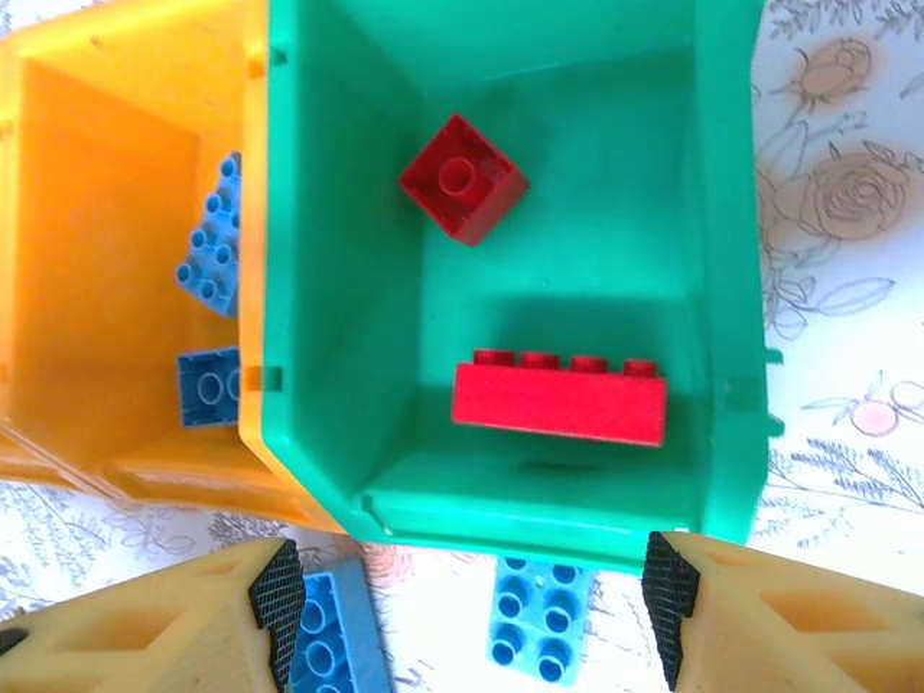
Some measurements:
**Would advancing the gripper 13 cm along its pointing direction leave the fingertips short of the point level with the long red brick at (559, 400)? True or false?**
False

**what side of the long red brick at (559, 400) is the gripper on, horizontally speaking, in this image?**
Left

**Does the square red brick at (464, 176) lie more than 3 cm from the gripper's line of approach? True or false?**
True

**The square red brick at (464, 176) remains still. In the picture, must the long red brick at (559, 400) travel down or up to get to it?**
Up

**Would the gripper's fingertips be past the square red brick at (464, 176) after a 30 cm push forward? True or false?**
True

